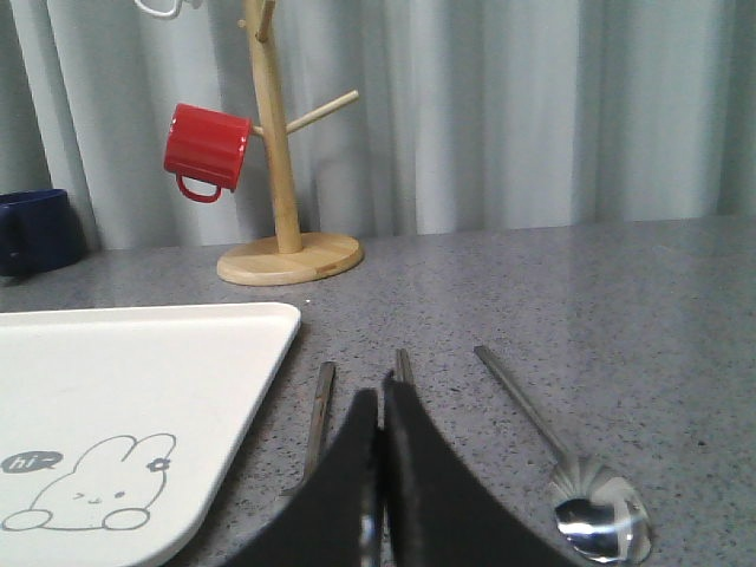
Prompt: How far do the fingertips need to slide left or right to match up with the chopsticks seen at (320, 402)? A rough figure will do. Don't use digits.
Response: left: thirty-six millimetres

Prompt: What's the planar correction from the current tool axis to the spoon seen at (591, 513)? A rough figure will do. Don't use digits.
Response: right: eighty-four millimetres; down: one hundred four millimetres

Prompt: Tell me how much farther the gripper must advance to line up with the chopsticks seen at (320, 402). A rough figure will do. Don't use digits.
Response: one hundred ninety-three millimetres

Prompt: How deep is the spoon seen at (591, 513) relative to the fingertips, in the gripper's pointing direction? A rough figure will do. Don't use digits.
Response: ninety millimetres

